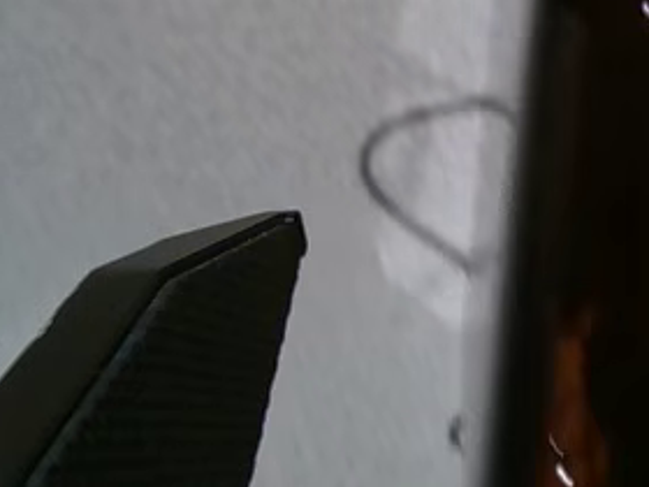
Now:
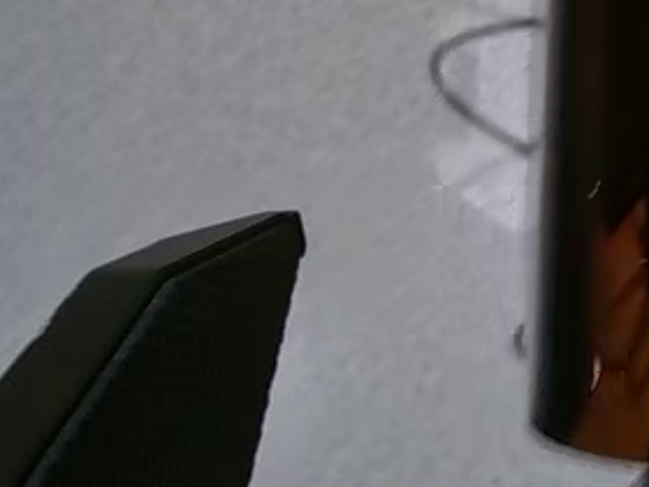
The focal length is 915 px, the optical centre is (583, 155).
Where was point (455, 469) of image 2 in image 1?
out of view
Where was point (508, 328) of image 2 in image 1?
[442, 422]
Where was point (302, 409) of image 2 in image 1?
out of view
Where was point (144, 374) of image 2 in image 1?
on the gripper
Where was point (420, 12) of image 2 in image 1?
[372, 92]
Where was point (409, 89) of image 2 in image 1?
[354, 169]
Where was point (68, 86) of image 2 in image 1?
out of view
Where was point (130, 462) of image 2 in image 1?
on the gripper
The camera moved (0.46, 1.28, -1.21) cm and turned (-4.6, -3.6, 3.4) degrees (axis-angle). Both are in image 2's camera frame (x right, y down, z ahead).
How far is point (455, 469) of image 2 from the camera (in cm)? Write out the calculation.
Same point in image 1: out of view, so can't triangulate
Estimated depth: about 56.7 cm
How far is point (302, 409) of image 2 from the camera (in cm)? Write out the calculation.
Same point in image 1: out of view, so can't triangulate
Estimated depth: about 57.3 cm
